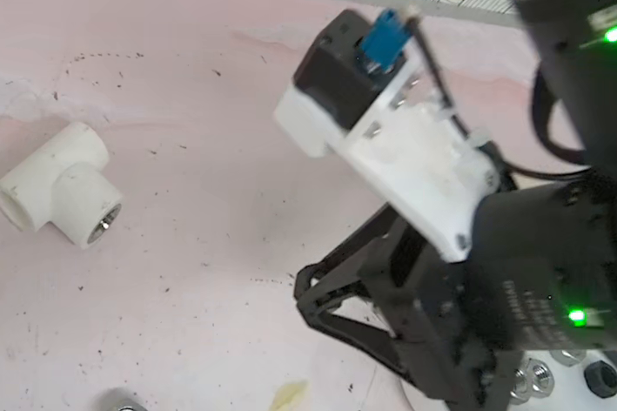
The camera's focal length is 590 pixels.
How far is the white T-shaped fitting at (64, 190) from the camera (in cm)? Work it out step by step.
Real size ≈ 5.8 cm
Edge pixels: (33, 152), (100, 236)
Size in pixels = √((100 − 33)² + (236 − 152)²) = 107 px
Distance = focal length × real size / size in pixels = 590 × 5.8 / 107 = 32.0 cm
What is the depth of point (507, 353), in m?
0.22
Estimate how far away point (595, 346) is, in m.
0.19
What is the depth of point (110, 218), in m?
0.35
